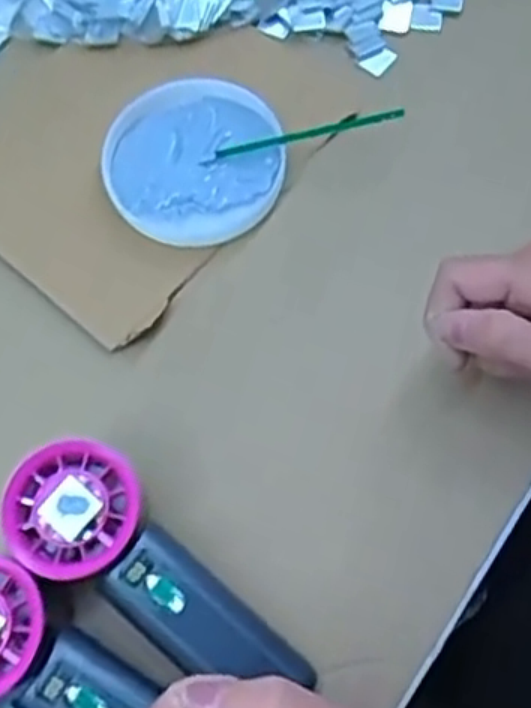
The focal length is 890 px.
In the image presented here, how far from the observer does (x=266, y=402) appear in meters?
0.50

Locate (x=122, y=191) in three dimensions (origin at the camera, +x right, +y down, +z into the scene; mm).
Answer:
(-80, -92, 505)

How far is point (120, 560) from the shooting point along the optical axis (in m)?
0.41

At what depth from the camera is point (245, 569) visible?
456mm

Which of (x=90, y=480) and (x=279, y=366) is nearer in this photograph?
(x=90, y=480)

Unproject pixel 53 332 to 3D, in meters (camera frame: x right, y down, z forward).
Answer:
(-0.109, -0.013, 0.480)

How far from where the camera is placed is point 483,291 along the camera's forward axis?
400 millimetres

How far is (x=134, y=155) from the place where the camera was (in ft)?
1.67

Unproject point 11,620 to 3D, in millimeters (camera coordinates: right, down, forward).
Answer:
(-103, 107, 397)

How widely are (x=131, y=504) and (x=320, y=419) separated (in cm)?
14.6

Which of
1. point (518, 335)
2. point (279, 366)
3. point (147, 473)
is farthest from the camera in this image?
point (279, 366)

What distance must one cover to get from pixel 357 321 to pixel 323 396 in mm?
54

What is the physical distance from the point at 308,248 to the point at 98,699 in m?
0.26

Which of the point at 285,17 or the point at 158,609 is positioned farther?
the point at 285,17

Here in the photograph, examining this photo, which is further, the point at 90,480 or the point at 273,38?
the point at 273,38

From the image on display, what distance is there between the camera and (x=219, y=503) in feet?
1.53

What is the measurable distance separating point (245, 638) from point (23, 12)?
1.284 ft

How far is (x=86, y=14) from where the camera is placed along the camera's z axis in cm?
54.5

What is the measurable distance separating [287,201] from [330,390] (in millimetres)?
114

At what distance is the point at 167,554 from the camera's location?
1.363 feet

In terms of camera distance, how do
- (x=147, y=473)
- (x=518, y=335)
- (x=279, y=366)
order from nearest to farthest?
(x=518, y=335) < (x=147, y=473) < (x=279, y=366)

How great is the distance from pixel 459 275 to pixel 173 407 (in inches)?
6.55

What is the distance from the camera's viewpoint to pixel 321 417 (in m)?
0.52
